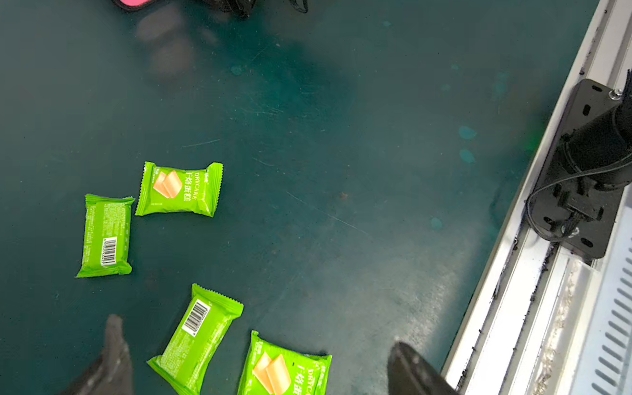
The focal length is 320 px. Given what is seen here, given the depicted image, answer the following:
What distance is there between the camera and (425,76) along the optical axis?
0.415 meters

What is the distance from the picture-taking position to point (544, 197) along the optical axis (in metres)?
0.370

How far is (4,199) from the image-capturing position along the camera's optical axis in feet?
0.979

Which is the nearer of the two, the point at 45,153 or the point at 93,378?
the point at 93,378

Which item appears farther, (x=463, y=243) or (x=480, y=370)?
(x=463, y=243)

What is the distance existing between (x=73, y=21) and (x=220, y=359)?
0.448 m

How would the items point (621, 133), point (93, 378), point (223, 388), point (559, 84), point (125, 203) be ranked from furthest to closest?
point (559, 84) > point (621, 133) > point (125, 203) > point (223, 388) > point (93, 378)

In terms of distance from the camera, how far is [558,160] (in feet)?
1.269

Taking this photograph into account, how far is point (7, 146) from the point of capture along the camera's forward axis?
0.316 metres

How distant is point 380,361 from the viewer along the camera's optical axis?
0.308 metres

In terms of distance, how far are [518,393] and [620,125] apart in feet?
0.779

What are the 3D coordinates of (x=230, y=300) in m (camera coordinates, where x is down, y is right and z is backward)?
(0.090, -0.082, -0.296)

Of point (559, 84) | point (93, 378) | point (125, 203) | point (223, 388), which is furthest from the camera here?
point (559, 84)

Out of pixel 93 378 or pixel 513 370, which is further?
pixel 513 370

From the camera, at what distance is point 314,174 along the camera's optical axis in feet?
1.165

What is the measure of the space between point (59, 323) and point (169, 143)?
198 millimetres

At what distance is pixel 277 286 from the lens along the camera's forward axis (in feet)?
1.030

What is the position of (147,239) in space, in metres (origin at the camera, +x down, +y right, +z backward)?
(0.040, -0.173, -0.309)

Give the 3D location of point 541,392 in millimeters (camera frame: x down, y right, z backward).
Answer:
(151, 183, -316)

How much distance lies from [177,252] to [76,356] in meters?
0.122

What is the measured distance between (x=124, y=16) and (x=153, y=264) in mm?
325

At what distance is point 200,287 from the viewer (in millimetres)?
300

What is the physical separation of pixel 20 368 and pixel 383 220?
14.45 inches
